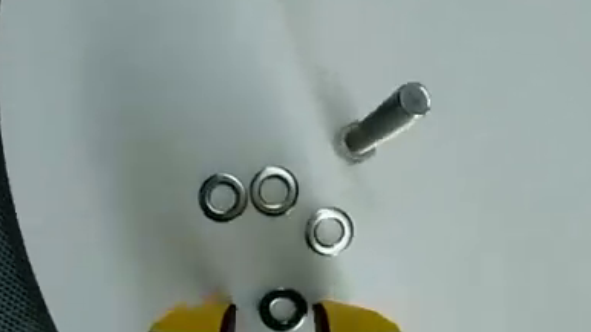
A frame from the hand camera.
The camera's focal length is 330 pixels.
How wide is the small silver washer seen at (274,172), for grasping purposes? approx. 2 centimetres
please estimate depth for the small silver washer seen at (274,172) approx. 13 centimetres
